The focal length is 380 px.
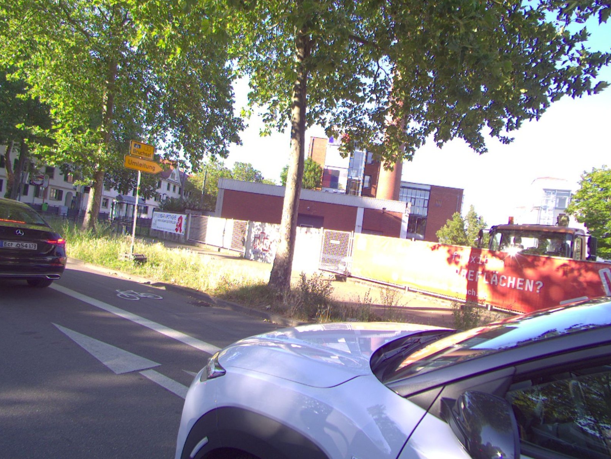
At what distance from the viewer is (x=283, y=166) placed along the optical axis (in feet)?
181

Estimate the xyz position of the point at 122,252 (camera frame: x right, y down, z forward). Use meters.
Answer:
(-5.81, 0.70, 12.07)

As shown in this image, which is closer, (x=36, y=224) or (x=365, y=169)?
(x=36, y=224)

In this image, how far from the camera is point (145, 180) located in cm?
5491

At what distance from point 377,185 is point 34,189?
48.8 metres

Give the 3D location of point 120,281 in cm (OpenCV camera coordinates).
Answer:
(-431, 117, 885)

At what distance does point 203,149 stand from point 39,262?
1456 cm

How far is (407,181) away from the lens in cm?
6241

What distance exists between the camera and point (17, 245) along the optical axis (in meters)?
5.68

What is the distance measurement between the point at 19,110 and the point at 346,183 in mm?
37420

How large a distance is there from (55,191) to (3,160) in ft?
28.7

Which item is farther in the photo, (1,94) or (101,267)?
(1,94)

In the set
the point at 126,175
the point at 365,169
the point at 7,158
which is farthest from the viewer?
the point at 365,169

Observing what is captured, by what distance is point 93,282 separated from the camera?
8.06 m

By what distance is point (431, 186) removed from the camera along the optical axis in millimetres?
62255

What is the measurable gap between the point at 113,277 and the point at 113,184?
180 ft

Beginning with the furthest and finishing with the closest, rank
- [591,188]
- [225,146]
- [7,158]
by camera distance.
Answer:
[7,158], [591,188], [225,146]

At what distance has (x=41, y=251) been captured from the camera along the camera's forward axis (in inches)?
234

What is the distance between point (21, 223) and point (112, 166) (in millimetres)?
10786

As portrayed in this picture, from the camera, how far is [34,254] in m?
5.87

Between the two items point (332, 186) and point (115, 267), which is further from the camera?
point (332, 186)

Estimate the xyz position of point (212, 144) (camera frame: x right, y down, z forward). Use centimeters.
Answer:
(-516, -450, 2110)

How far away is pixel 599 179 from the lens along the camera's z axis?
2474 cm
